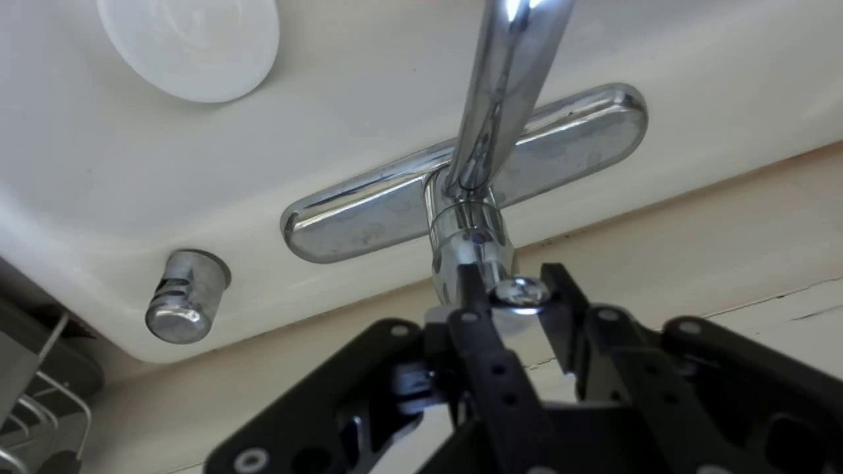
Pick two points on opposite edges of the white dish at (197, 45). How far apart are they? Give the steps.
True size ≈ 12.7 cm
Edge pixels: (118, 51), (276, 51)
Size in the image = 276 − 118 = 158 px
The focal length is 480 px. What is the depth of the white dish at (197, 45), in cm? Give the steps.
Depth = focal length × true size / size in the image = 480 × 12.7 / 158 = 38.6 cm
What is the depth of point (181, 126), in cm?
42.2
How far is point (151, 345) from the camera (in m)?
0.401
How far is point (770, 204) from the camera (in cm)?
33.4
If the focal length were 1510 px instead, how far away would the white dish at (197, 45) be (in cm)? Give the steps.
Depth = focal length × true size / size in the image = 1510 × 12.7 / 158 = 121.4 cm
